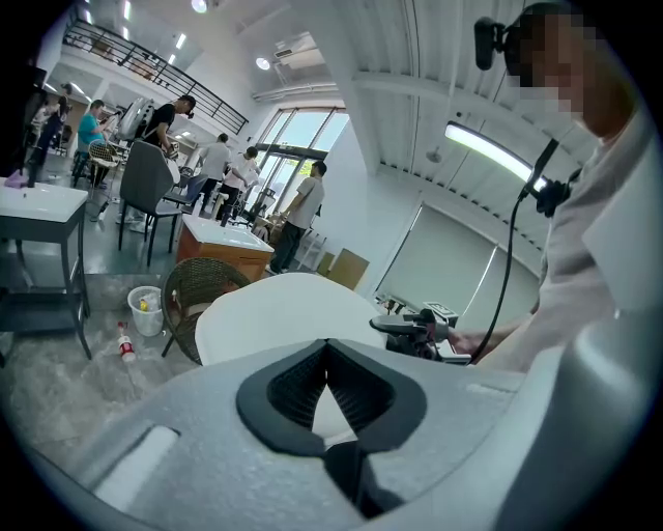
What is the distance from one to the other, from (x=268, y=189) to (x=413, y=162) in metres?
3.05

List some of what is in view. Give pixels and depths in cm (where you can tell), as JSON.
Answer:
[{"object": "cushion", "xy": [279, 310]}, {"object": "chair", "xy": [197, 290], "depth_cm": 70.6}]

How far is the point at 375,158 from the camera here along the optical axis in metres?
2.59

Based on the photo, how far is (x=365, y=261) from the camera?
3041mm

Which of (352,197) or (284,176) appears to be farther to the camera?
(284,176)

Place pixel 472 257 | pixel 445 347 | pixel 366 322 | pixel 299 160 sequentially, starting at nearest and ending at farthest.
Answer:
pixel 445 347, pixel 366 322, pixel 472 257, pixel 299 160

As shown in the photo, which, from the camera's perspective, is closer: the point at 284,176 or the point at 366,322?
the point at 366,322

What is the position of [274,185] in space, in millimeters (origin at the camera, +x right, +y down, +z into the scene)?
(-1720, -2435, 4404)

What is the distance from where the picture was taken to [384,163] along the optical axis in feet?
9.24

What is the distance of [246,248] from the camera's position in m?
1.02

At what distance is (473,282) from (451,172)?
6.790 ft

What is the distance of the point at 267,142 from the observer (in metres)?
4.78

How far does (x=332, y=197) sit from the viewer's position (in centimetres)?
332.1

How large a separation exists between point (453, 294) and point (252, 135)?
312.98 inches

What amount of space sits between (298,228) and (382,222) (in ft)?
5.80

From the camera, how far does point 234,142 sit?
4696 mm

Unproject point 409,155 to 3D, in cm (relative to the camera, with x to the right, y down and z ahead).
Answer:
(133.2, -181.5, 214.0)

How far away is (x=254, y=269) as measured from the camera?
1.18 meters
